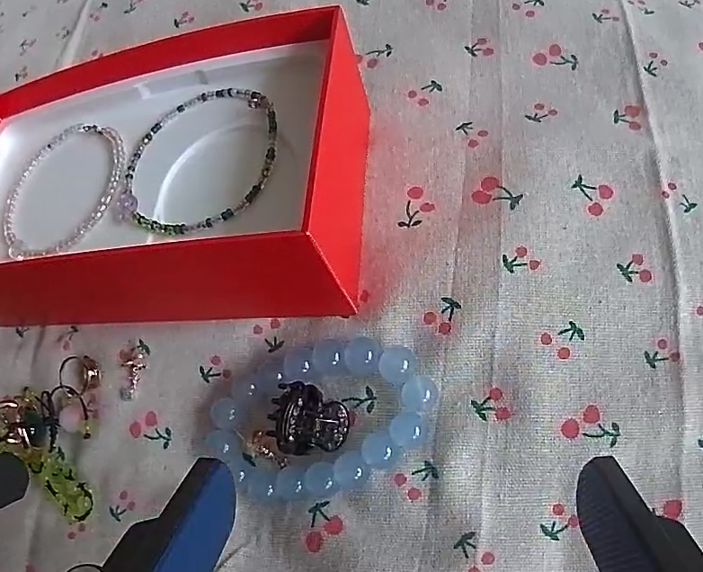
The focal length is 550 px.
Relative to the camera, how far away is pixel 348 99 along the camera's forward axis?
0.619ft

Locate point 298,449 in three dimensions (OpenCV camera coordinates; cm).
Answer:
(-1.8, 5.2, 17.3)

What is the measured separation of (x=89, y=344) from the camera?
8.22 inches

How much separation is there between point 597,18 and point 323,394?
0.205 m

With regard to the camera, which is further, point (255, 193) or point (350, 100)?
point (350, 100)

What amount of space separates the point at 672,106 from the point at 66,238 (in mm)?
247

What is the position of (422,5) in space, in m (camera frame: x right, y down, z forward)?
(0.030, -0.134, 0.239)

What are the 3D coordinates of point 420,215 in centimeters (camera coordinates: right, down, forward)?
(2.5, -2.6, 20.3)

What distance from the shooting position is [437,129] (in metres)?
0.216

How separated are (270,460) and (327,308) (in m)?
0.054

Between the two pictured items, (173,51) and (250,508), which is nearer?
(250,508)

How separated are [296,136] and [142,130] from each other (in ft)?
0.220

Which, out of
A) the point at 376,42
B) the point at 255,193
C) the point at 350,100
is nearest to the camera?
the point at 255,193

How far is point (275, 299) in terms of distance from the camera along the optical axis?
181mm

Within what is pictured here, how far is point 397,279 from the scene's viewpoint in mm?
194

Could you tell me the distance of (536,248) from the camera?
0.186 m

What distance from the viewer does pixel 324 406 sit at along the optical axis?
179mm

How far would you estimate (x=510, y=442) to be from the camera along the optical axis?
16.6 cm

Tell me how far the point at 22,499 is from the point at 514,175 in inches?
9.35

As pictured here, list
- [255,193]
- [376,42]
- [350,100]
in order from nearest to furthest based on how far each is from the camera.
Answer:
[255,193] < [350,100] < [376,42]

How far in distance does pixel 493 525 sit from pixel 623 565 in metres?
0.084

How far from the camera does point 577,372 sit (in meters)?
0.169

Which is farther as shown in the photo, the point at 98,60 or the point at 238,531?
the point at 98,60
